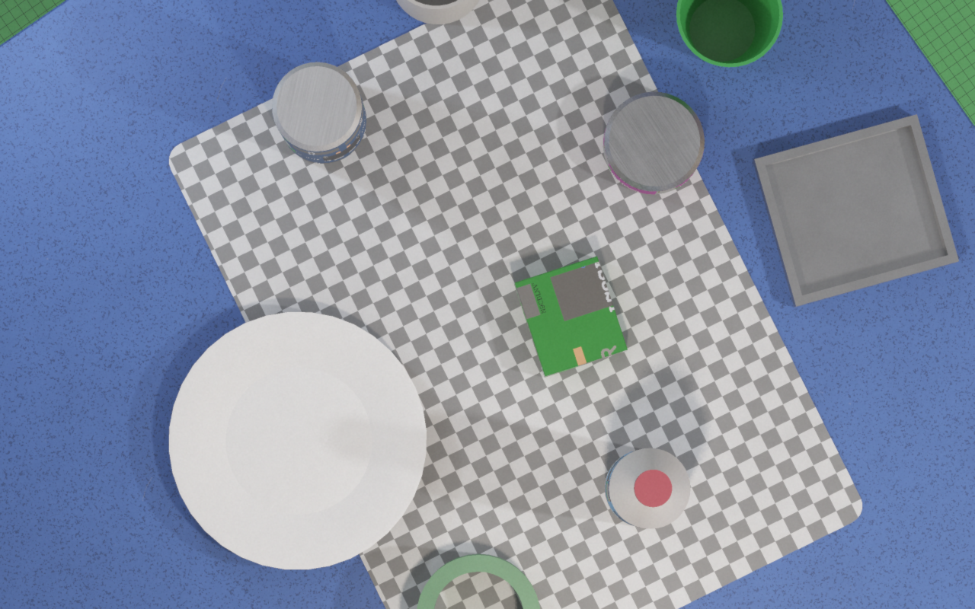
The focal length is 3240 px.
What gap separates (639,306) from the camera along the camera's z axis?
276.2 cm

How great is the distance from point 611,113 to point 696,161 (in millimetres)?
90

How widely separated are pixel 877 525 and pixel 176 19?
73.9cm

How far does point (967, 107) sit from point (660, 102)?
98.1cm

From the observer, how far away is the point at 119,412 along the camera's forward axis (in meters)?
2.760

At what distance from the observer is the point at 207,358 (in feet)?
8.991

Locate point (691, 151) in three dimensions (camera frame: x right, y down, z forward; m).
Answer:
(0.172, -0.129, 2.735)

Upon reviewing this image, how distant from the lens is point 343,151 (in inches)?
106.99

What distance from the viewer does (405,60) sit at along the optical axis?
277.5 cm

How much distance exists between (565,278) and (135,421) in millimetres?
387

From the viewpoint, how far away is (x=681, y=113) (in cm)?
273.7

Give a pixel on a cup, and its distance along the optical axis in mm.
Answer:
[730, 29], 2774 mm

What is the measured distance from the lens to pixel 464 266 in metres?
2.765

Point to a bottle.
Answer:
[647, 488]

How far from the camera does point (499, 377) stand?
2.759 metres

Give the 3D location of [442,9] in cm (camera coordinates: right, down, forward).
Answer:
(-3.7, -24.5, 269.3)
